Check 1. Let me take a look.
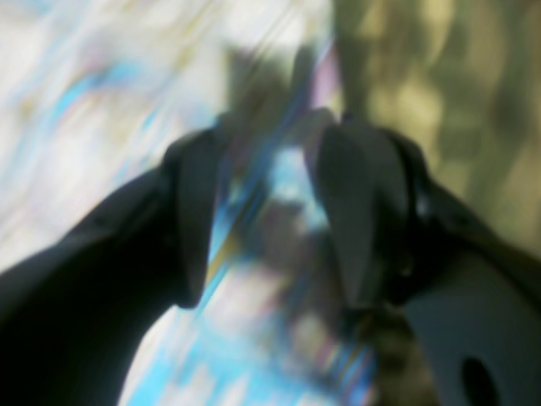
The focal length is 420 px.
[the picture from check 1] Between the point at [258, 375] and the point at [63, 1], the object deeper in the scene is the point at [258, 375].
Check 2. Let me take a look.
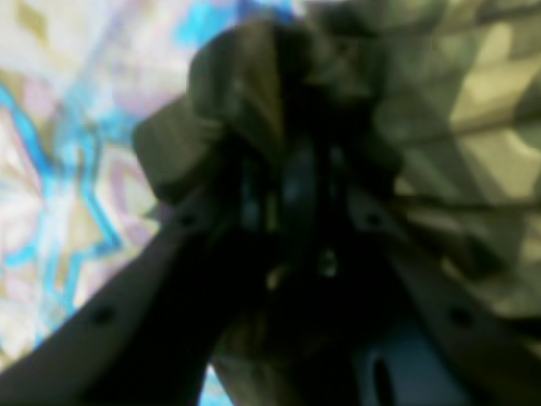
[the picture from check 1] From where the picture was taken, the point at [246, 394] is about 20.8 cm away.
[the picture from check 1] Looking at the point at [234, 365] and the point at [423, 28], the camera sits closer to the point at [423, 28].
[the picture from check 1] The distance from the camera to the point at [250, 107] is 16.1 cm.
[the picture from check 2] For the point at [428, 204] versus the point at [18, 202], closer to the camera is the point at [428, 204].
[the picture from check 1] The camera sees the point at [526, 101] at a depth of 14.7 cm.
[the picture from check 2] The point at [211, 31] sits 10.2 cm from the camera.
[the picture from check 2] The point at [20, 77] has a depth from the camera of 12.2 cm.
